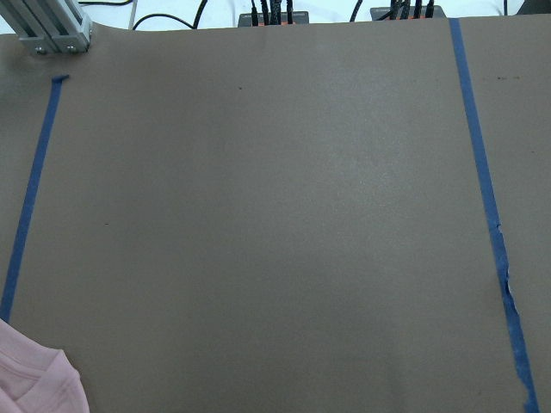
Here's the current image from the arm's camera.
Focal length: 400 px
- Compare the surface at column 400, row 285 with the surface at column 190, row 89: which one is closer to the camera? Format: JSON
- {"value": "surface at column 400, row 285"}
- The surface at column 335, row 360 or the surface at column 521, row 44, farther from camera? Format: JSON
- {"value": "surface at column 521, row 44"}
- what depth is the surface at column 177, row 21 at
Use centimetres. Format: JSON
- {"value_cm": 56.6}
